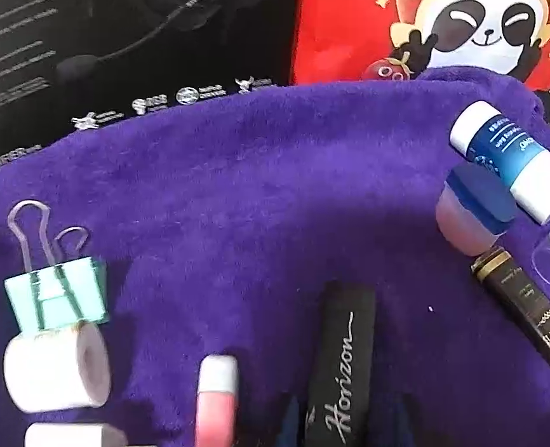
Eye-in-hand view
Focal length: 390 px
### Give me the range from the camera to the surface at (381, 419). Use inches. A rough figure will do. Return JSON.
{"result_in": 5}

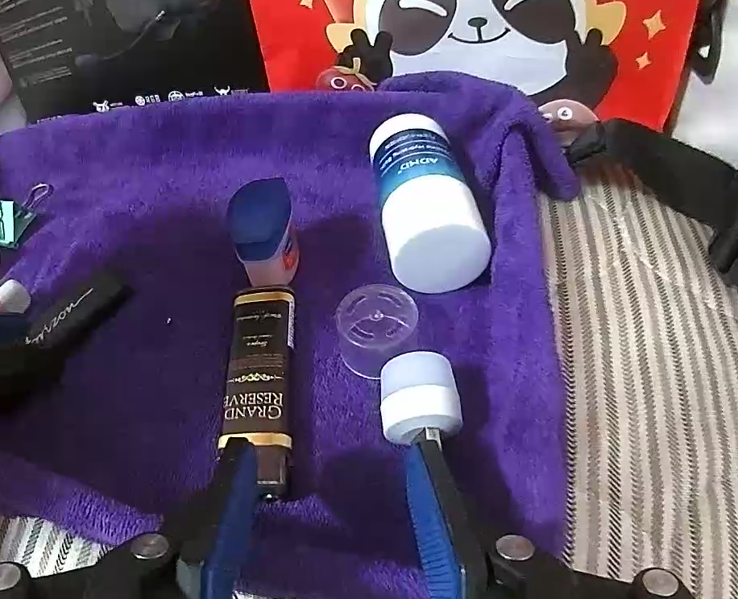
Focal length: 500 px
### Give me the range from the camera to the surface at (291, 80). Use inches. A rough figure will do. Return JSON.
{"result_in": 10}

